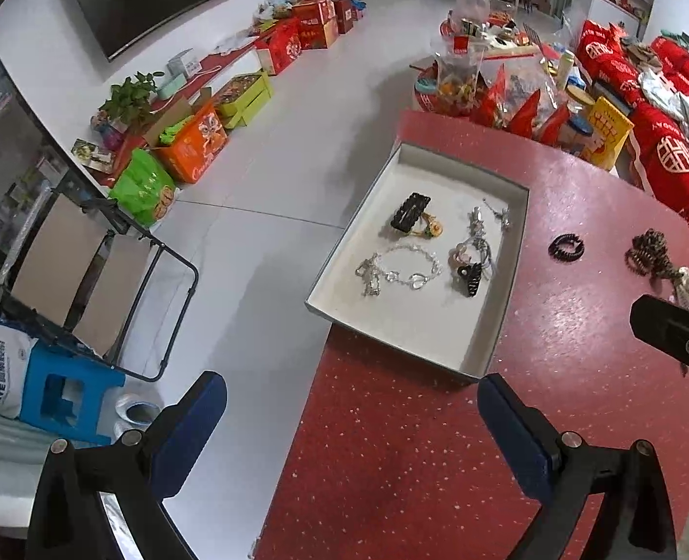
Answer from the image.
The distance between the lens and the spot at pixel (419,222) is 39 cm.
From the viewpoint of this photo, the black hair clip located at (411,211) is 38 cm away.
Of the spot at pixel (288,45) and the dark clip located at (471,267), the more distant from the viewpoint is the spot at pixel (288,45).
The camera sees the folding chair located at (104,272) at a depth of 82 cm.
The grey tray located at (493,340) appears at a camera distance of 29 cm.
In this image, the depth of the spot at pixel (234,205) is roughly 119 cm.
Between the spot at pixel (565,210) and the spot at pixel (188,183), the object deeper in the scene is the spot at pixel (188,183).
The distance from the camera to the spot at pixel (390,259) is 37 cm.
